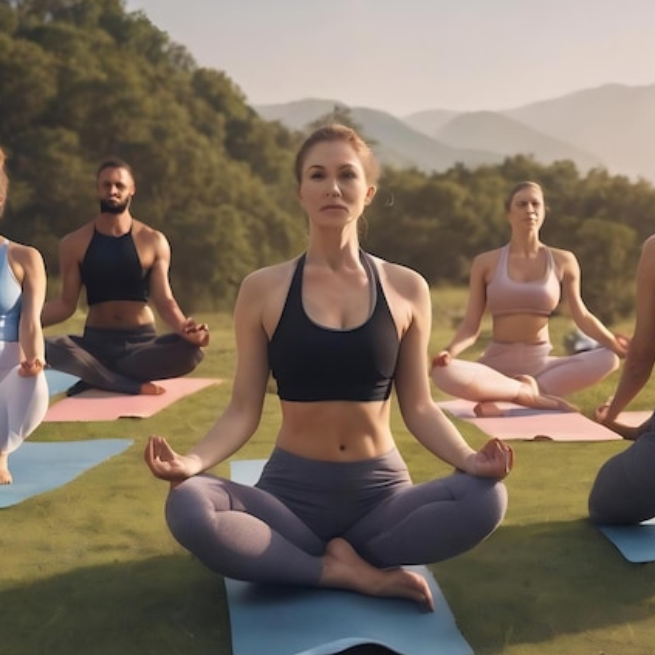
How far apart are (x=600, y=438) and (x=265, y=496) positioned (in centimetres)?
345

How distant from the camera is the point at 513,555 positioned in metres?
4.23

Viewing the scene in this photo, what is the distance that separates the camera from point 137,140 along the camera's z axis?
1968 centimetres

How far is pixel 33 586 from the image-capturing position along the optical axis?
3898 mm

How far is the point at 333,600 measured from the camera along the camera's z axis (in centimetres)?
350

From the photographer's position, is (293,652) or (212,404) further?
(212,404)

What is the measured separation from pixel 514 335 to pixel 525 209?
0.86 metres

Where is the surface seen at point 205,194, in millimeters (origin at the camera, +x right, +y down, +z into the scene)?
(-2177, -2373, 20388)

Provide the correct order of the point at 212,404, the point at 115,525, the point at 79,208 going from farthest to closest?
the point at 79,208
the point at 212,404
the point at 115,525

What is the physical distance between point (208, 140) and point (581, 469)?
16552 millimetres

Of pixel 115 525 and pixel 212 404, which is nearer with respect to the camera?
pixel 115 525

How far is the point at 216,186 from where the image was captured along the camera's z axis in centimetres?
2057

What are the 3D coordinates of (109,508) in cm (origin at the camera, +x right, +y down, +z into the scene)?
(-95, 79, 498)

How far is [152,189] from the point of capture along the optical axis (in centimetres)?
1977

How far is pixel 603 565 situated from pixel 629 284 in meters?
14.3

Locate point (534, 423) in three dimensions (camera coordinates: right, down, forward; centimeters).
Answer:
(127, 59, 695)

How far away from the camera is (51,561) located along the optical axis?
420cm

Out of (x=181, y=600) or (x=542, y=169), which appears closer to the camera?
(x=181, y=600)

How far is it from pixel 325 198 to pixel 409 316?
48 centimetres

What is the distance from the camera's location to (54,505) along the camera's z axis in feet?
16.4

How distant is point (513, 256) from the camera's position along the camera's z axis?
7.80 meters

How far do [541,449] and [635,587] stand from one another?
8.11ft

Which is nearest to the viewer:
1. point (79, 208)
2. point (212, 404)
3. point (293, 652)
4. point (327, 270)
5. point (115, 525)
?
point (293, 652)
